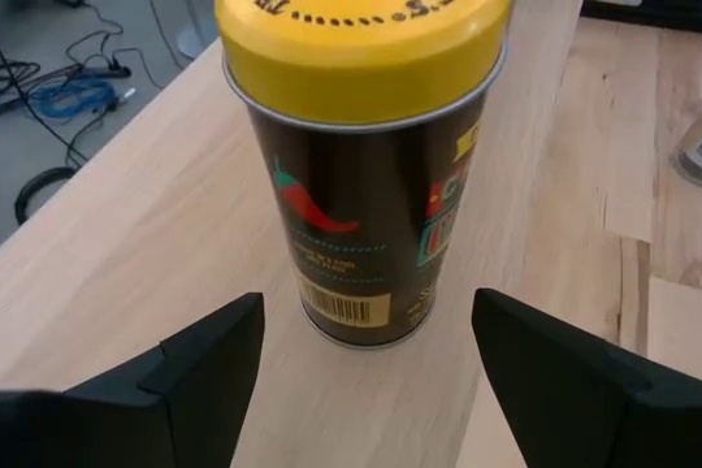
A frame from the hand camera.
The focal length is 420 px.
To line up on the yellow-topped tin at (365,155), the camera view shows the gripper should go up.
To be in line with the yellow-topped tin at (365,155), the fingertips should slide four millimetres to the left.
